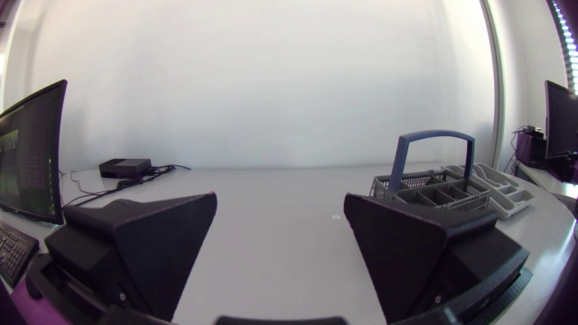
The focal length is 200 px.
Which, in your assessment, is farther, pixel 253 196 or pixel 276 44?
pixel 276 44

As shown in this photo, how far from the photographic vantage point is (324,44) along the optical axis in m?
0.728

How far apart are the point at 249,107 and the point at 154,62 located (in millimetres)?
485

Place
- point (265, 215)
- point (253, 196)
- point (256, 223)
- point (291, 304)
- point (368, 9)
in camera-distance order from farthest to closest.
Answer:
point (368, 9)
point (253, 196)
point (265, 215)
point (256, 223)
point (291, 304)

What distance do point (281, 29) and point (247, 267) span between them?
2.576 feet

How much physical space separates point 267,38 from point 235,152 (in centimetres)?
47.1

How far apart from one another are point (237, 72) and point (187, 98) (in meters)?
0.230

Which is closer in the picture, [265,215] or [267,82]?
[265,215]

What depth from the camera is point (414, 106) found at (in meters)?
0.784

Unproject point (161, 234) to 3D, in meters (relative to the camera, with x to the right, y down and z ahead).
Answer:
(-0.046, 0.033, 0.064)

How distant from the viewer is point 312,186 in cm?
63.0

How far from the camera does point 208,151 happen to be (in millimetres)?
802

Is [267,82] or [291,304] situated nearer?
[291,304]

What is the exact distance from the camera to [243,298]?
0.223m

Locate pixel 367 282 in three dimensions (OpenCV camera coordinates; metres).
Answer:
(0.130, 0.203, 0.239)

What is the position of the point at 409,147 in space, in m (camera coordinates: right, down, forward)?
(0.604, 0.001, 0.824)

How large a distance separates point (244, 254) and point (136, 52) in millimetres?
945

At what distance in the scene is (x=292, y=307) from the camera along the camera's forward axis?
20.9 cm

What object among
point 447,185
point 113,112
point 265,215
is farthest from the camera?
point 113,112

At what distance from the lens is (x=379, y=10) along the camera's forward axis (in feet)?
2.268

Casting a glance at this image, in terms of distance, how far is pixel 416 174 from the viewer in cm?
35.6

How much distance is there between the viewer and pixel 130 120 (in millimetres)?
762

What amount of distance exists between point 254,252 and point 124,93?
91.4 centimetres
